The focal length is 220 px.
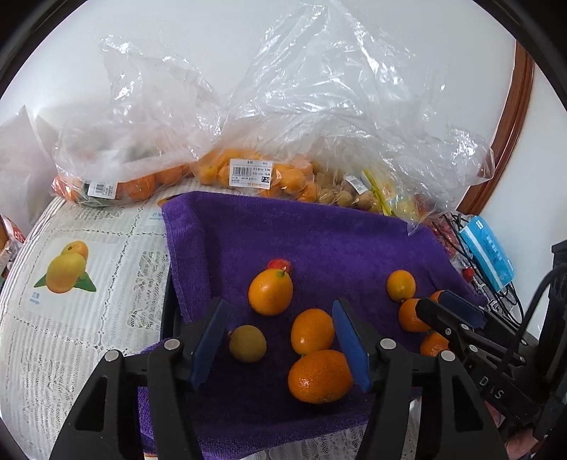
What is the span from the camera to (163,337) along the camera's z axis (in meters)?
0.10

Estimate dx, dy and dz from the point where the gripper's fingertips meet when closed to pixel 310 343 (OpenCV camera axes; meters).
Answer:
(0.021, 0.030, 0.003)

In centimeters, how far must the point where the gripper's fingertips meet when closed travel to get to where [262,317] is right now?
4.3

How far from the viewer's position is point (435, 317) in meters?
0.13

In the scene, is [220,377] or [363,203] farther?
[363,203]

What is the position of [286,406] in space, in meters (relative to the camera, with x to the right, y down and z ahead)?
(0.004, 0.109, 0.119)

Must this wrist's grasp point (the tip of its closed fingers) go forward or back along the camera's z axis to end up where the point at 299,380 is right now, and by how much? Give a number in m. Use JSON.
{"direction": "back", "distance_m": 0.022}

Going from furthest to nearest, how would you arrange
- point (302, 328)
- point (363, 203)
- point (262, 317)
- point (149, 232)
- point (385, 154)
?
point (363, 203)
point (385, 154)
point (149, 232)
point (262, 317)
point (302, 328)

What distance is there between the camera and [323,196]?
291 millimetres

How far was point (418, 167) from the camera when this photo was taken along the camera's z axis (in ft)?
0.64

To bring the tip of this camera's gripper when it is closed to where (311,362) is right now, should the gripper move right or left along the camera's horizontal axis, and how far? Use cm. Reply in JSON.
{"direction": "right", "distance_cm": 1.9}

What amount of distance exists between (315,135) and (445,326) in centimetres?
23.1

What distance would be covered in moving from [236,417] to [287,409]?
0.04m

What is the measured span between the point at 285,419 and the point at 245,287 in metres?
0.11

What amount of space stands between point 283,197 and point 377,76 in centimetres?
19.5

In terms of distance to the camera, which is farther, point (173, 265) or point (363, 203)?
point (363, 203)

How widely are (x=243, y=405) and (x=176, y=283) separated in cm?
9.4

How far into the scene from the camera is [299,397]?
108 millimetres

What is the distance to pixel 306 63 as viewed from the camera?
115mm

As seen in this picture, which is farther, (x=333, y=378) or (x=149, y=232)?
(x=149, y=232)

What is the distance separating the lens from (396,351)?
0.07 m

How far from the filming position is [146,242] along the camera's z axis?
187 millimetres

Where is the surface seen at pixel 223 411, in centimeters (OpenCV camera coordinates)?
(-3.6, 10.6, 10.6)

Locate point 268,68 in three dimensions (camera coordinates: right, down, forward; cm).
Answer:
(-1.0, -15.2, 14.0)

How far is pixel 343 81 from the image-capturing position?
0.10 metres

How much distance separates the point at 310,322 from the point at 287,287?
30mm

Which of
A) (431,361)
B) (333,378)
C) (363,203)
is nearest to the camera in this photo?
(431,361)
